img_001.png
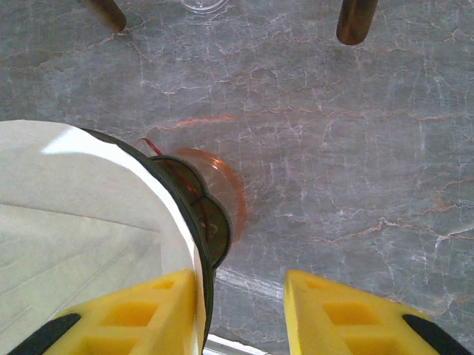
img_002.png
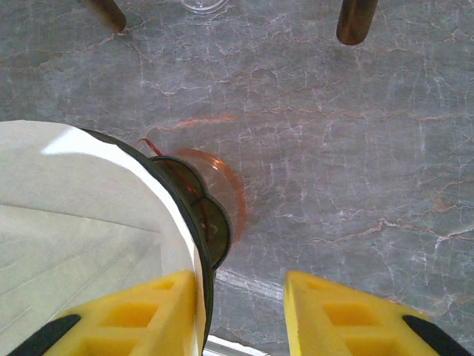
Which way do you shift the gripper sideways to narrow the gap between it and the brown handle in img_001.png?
right

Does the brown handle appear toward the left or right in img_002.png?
right

